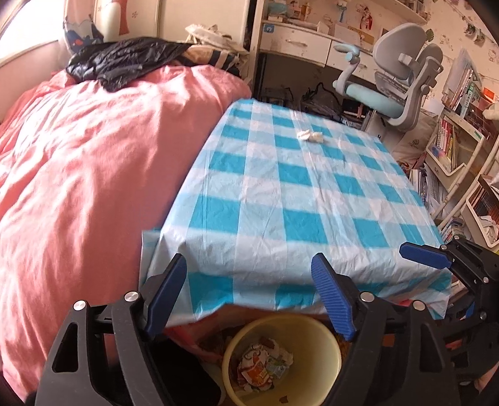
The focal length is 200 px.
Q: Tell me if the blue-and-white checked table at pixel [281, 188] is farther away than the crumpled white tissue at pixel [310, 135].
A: no
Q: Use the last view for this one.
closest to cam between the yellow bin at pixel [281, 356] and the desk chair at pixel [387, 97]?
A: the yellow bin
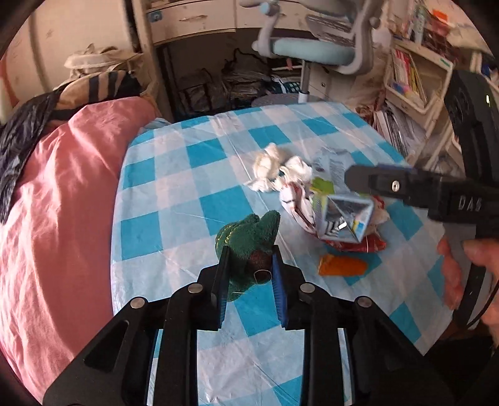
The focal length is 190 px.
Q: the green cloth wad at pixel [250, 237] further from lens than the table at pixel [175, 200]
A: no
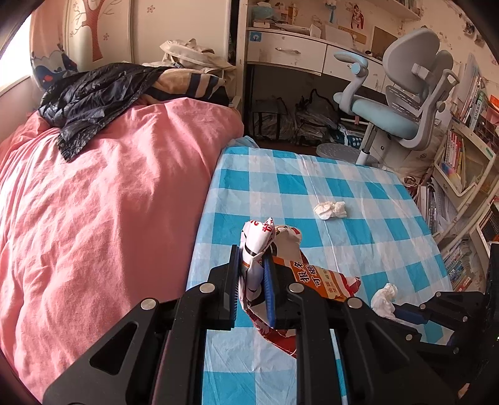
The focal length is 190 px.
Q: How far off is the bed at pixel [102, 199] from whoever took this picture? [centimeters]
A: 23 cm
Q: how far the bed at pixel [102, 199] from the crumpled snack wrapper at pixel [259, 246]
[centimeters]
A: 26 cm
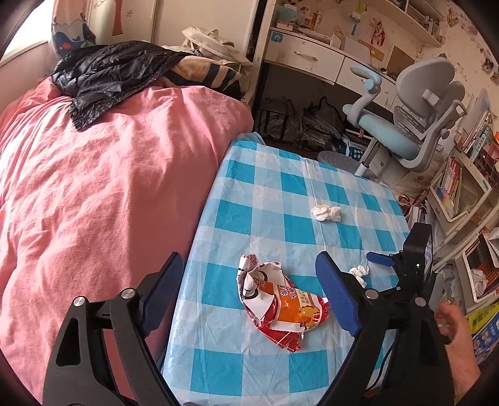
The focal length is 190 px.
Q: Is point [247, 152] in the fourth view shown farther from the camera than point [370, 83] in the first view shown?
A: no
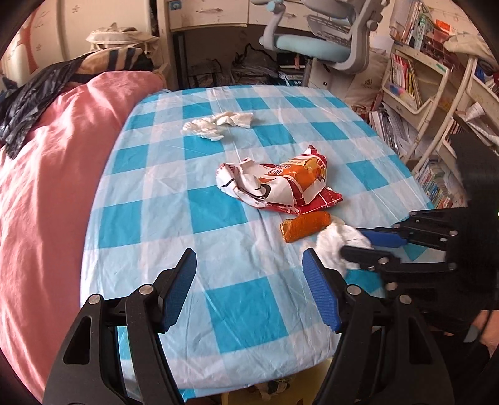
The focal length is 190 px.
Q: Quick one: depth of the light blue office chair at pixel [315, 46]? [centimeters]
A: 48 cm
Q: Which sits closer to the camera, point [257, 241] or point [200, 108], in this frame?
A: point [257, 241]
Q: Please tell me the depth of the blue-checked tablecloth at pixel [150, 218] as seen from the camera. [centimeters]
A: 18 cm
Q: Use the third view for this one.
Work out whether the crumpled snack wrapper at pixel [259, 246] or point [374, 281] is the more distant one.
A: point [374, 281]
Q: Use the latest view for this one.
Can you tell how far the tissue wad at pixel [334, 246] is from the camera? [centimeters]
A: 16 cm
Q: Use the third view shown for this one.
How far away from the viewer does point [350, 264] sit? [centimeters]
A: 25 cm
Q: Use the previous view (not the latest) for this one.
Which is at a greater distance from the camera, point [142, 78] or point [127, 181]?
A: point [142, 78]
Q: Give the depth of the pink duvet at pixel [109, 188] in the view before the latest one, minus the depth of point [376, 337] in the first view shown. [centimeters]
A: 17 cm
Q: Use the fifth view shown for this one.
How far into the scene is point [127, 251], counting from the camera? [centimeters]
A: 16 cm
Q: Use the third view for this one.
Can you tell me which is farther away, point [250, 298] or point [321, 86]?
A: point [321, 86]
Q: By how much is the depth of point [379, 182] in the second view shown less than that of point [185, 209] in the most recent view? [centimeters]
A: 10 cm
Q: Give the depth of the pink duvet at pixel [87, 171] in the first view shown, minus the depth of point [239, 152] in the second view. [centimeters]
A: -9 cm
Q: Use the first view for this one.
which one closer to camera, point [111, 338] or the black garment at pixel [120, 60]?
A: point [111, 338]
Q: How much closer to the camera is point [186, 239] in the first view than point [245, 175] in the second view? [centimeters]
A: 5 cm
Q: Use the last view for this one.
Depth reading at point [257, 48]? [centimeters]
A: 116 cm
